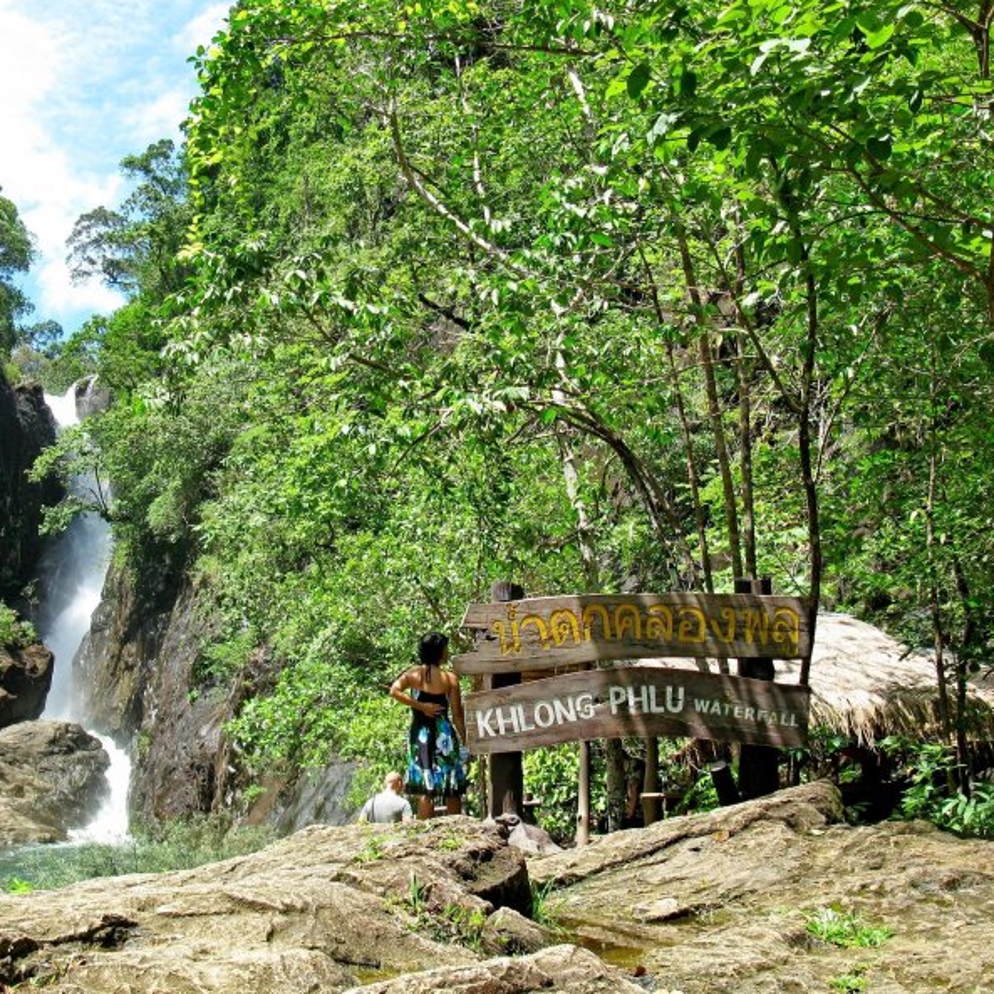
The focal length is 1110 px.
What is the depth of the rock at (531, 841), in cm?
688.7
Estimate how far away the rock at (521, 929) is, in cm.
387.7
